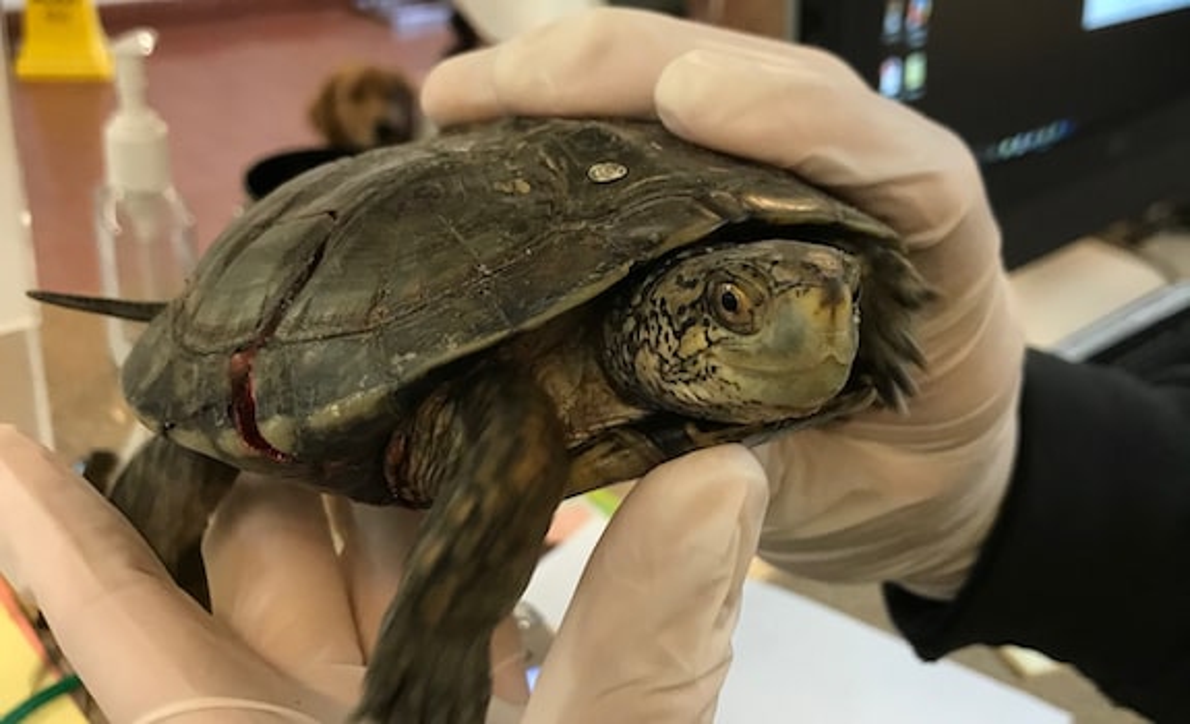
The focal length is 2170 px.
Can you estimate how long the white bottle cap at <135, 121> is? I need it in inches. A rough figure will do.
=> 3 inches or so.
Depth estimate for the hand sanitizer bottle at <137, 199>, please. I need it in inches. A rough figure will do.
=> Roughly 44 inches from the viewpoint.
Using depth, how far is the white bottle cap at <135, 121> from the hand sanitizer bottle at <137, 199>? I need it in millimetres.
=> Estimated: 46 millimetres.
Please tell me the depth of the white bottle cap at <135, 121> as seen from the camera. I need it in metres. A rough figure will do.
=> It's 1.09 metres away.
